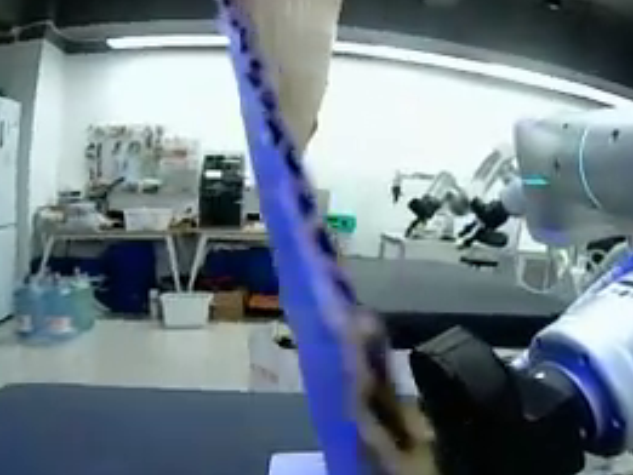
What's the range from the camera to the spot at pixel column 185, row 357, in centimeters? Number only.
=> 318.8
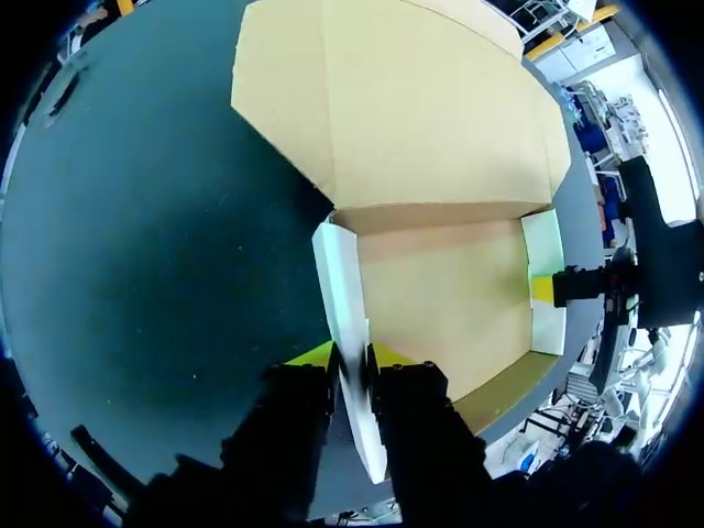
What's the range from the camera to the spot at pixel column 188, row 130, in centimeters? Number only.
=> 10.1
